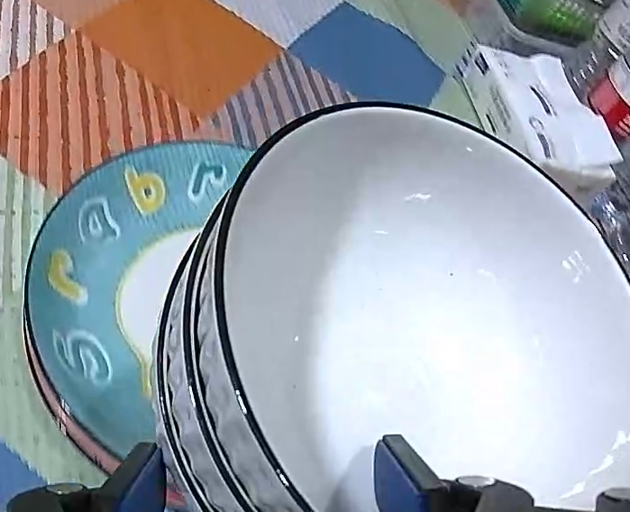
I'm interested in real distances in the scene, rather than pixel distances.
- pixel x=493, y=195 to pixel x=100, y=413 straight line: 190 mm
- closest to lens, pixel x=62, y=296 or pixel x=493, y=195: pixel x=493, y=195
- more distant of pixel x=559, y=315 / pixel x=100, y=413: pixel x=100, y=413
- pixel x=600, y=25 distance to camera: 569 mm
- distance from camera to pixel x=510, y=370: 178 mm
- distance from camera to pixel x=91, y=224: 328 mm
